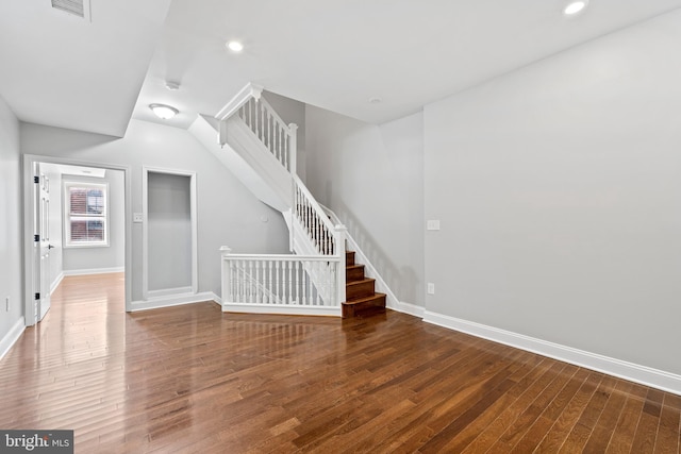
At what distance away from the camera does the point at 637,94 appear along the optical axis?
2242mm

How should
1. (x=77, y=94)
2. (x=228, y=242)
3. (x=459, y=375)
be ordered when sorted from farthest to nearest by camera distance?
1. (x=228, y=242)
2. (x=77, y=94)
3. (x=459, y=375)

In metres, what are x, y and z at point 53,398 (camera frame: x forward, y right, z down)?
(2.03, -2.02, 1.21)

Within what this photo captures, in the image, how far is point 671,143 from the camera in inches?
83.1

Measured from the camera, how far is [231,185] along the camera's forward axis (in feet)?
16.5

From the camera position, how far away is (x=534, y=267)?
2.78 metres

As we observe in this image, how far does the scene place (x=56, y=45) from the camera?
2.03 m

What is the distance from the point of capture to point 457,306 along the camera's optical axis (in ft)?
11.1

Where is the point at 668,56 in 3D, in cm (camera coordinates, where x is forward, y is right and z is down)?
(212, 242, -126)

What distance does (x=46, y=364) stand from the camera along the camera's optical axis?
8.32ft

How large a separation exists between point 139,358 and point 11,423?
91 centimetres

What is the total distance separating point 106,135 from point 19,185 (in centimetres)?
114

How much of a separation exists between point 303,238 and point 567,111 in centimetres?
349

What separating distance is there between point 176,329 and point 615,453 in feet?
12.8

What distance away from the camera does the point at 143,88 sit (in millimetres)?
3217

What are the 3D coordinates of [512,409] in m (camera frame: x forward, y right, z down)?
(1.91, 1.14, 1.21)

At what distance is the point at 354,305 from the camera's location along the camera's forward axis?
3.87 meters

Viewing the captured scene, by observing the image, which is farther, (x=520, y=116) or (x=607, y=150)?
(x=520, y=116)

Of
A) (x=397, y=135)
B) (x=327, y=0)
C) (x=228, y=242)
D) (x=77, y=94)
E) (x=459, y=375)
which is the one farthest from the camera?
(x=228, y=242)

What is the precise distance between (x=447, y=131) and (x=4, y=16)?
12.2 ft

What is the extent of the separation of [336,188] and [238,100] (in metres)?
2.32

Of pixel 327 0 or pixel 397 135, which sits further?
pixel 397 135

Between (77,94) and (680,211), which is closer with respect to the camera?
(680,211)
